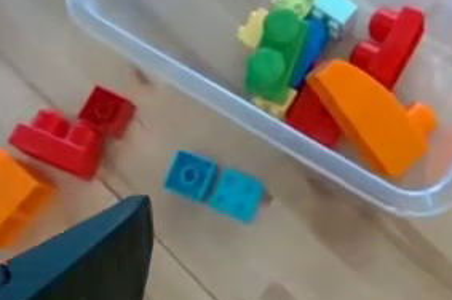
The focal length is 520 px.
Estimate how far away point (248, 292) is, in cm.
39.2
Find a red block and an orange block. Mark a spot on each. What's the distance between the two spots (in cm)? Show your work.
Red block: at (61, 144), depth: about 40.2 cm
Orange block: at (387, 130), depth: about 36.9 cm
Gap in the image plane: about 24.6 cm
Depth gap = 40.2 - 36.9 = 3.3 cm
Distance = sqrt(gap in the image plane^2 + depth gap^2) = sqrt(24.6^2 + 3.3^2) = 24.8 cm
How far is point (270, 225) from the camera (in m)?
0.404
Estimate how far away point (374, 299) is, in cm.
38.4
